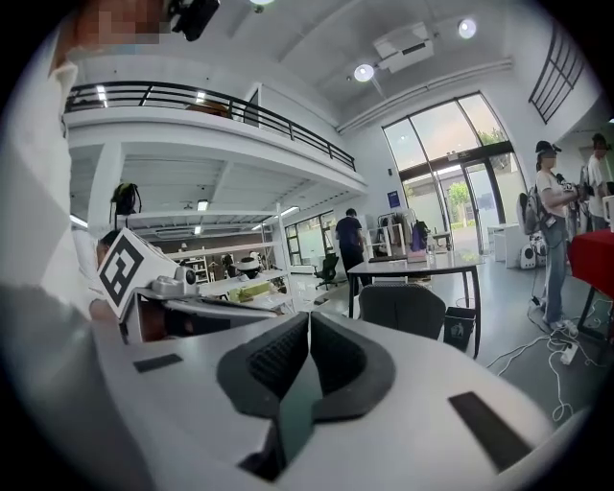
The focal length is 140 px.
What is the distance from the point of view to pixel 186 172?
77.95 inches

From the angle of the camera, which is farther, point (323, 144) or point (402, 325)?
point (323, 144)

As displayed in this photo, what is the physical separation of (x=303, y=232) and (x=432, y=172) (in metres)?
5.433

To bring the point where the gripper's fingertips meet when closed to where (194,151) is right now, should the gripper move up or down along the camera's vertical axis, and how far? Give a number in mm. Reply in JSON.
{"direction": "up", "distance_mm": 1159}

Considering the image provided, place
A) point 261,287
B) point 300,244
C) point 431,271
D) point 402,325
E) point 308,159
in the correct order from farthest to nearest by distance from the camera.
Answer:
point 300,244 → point 308,159 → point 261,287 → point 431,271 → point 402,325

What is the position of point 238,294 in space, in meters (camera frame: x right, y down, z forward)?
(-1.072, 0.836, 2.028)

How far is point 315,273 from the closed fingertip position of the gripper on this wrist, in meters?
4.355

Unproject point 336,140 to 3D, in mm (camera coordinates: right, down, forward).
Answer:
(949, -3385, 4281)

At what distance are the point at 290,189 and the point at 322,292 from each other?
9.955ft

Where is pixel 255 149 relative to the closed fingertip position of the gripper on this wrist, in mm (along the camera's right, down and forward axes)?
(-755, -1385, 1730)

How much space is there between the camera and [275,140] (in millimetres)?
2006

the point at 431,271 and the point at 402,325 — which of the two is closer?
the point at 402,325

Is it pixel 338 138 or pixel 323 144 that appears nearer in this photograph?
pixel 323 144

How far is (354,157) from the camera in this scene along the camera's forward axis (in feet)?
15.117

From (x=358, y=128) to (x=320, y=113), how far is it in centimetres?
154.8

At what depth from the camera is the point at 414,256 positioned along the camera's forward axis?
1156 mm

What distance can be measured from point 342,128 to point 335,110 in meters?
0.746

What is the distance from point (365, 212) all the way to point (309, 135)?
9.543 feet

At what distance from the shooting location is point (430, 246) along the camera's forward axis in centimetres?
113.0

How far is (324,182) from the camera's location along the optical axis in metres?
3.251

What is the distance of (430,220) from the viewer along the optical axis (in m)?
3.421

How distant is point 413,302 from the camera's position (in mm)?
525

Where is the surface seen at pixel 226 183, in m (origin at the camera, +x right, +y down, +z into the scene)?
(-1.770, -1.245, 2.802)

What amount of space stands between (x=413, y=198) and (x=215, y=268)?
8.011 m

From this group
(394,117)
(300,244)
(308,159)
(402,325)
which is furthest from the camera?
(300,244)

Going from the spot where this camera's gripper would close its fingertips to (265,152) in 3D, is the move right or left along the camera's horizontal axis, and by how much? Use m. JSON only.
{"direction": "left", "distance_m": 0.640}

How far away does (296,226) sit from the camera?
694.7 centimetres
